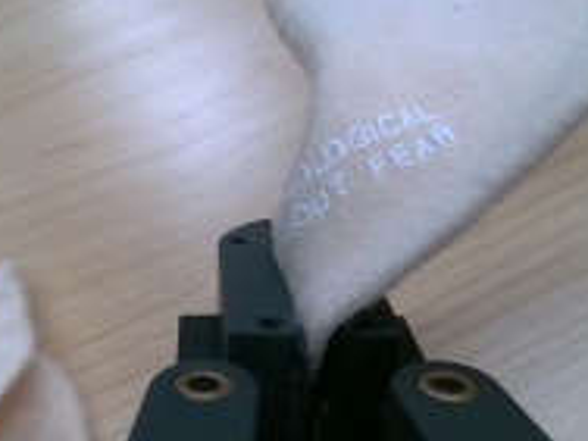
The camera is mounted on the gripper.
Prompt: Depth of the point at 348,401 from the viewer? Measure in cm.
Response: about 8.4 cm

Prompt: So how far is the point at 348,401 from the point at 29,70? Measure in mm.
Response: about 270 mm

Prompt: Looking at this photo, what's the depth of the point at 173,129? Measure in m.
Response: about 0.260 m

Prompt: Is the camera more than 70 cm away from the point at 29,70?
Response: no

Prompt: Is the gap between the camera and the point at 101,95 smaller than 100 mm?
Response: no

